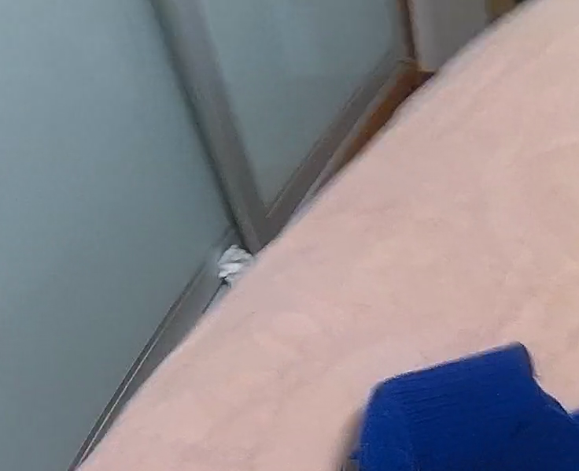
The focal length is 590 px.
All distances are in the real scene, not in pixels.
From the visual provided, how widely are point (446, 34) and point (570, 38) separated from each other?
3.516 feet

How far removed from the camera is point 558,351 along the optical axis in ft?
0.570

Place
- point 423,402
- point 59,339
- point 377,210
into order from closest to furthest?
point 423,402
point 377,210
point 59,339

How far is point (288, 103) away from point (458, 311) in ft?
2.600

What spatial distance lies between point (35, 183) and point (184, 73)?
0.245 meters

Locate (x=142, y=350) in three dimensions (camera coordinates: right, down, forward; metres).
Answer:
(-0.193, 0.144, 0.743)

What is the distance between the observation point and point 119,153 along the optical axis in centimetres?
67.9

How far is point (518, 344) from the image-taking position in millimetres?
177

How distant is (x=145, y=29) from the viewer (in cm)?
68.5

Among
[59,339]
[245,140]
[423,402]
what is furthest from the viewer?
[245,140]

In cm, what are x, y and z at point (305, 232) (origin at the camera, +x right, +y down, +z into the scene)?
(0.7, -0.1, 25.7)

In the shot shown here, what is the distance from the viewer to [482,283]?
0.677 ft

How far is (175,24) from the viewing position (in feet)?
2.252

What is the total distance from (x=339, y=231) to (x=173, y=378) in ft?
0.306

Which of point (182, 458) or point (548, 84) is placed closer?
point (182, 458)

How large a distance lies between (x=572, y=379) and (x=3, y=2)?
0.590m

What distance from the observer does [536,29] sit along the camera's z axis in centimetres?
39.8

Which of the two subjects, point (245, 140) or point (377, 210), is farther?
point (245, 140)

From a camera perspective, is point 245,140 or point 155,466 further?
point 245,140

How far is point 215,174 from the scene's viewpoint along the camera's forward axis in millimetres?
837

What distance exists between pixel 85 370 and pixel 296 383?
53.4cm

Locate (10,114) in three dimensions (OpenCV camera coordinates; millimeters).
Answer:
(-284, -130, 545)

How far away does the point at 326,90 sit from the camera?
1068 mm
